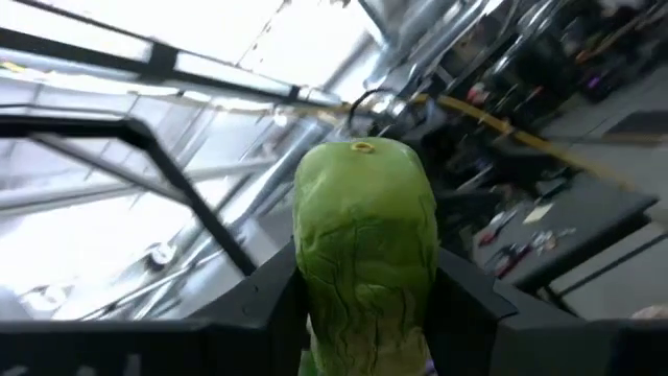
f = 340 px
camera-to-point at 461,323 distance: 0.073 meters
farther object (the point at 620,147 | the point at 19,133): The point at 620,147
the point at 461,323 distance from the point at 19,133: 0.730 meters
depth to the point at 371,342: 0.088 meters
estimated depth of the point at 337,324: 0.086 meters
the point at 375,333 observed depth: 0.087 meters
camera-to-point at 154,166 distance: 0.731 meters
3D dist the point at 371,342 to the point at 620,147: 3.708 meters
